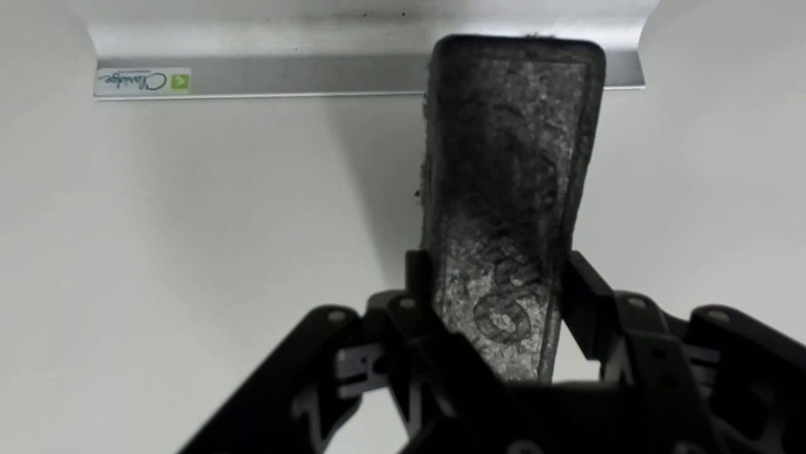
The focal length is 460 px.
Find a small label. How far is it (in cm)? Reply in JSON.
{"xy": [118, 81], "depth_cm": 26.1}
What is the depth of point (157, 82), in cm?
26.1
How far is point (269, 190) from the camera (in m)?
0.25
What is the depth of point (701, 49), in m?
0.28
